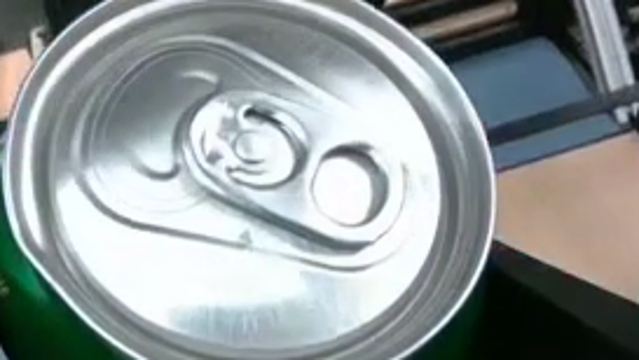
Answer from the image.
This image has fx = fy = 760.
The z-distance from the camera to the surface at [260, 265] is 0.098 m.
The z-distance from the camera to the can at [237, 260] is 0.097 m.
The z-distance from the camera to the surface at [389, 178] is 0.109 m.
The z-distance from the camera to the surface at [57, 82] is 0.099 m.
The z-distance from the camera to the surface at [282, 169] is 0.105 m.
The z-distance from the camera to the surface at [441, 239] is 0.109 m.
